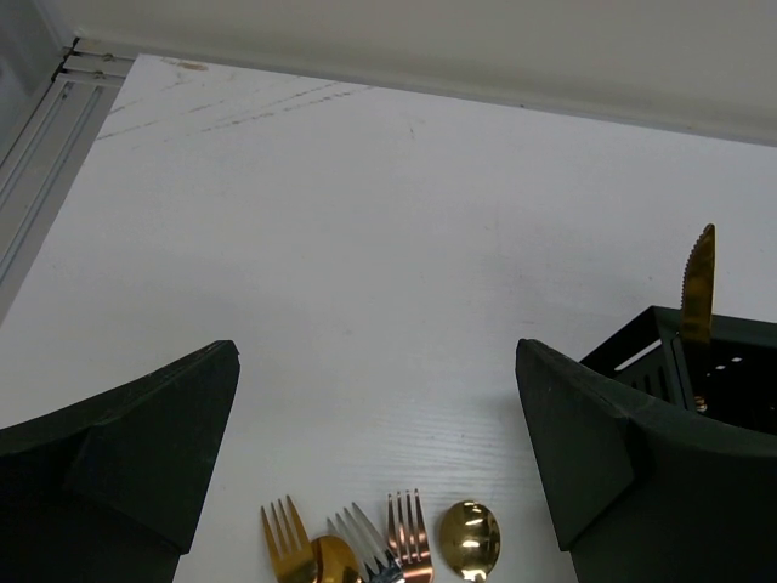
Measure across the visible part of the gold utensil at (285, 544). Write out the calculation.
Actual span ~ 2.3 cm
Opposite edges: (269, 549), (307, 538)
Apparent span = sqrt((307 - 269)**2 + (549 - 538)**2) = 40 px
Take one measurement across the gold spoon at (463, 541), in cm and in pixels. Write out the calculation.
Actual span ~ 3.6 cm
Opposite edges: (441, 541), (499, 541)
Apparent span = 499 - 441 = 58 px
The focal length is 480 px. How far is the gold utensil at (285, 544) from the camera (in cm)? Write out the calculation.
Distance from the camera = focal length * actual span / apparent span = 480 * 2.3 / 40 = 27.6 cm
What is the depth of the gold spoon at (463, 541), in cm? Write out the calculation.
Distance from the camera = focal length * actual span / apparent span = 480 * 3.6 / 58 = 29.8 cm
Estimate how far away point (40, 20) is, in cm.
49.7
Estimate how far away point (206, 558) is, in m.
0.282
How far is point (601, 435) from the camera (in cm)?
9.0
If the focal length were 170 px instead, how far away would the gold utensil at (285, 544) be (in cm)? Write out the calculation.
Distance from the camera = focal length * actual span / apparent span = 170 * 2.3 / 40 = 9.8 cm
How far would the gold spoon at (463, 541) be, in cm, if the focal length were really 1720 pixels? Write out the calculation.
Distance from the camera = focal length * actual span / apparent span = 1720 * 3.6 / 58 = 106.8 cm
